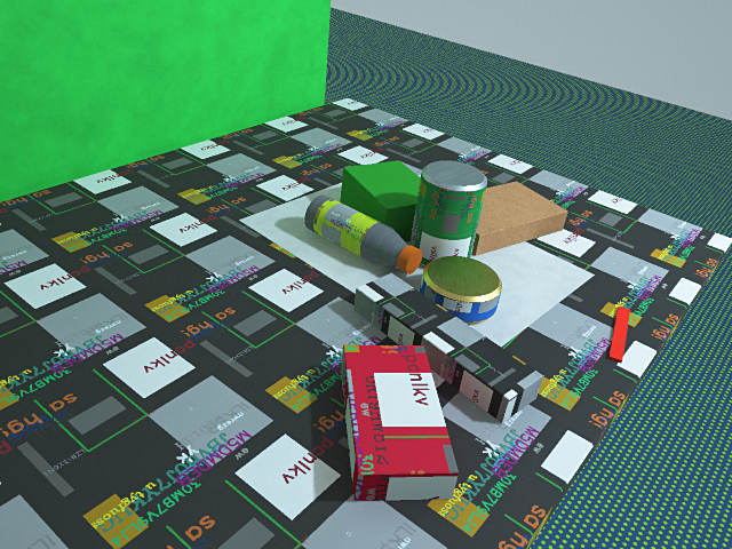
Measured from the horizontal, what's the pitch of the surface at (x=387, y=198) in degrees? 1
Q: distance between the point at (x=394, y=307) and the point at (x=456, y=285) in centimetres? 7.7
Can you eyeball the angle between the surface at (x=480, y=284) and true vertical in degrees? 90
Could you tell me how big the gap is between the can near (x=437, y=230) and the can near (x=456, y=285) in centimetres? 1.3
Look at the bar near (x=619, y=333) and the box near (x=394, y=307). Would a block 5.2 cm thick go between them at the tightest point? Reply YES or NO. YES
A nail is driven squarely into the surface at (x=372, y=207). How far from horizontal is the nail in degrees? 0
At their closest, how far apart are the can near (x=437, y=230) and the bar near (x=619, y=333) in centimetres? 17.3
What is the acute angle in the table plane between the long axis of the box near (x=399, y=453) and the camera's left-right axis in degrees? 84
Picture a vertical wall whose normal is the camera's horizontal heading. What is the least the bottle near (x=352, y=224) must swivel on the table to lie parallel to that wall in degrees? 40
